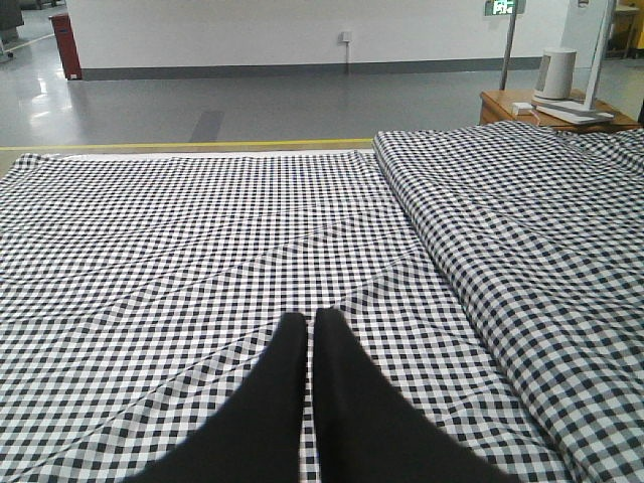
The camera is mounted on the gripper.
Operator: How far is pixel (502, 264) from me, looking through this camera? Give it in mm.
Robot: It's 795 millimetres away.
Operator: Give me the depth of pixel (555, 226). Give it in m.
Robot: About 0.890 metres.
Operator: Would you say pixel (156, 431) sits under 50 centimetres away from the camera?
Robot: nope
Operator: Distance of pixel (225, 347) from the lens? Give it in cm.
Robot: I'd say 74.4 centimetres.
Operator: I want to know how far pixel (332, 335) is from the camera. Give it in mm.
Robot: About 103 millimetres.
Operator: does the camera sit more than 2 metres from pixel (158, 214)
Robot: nope
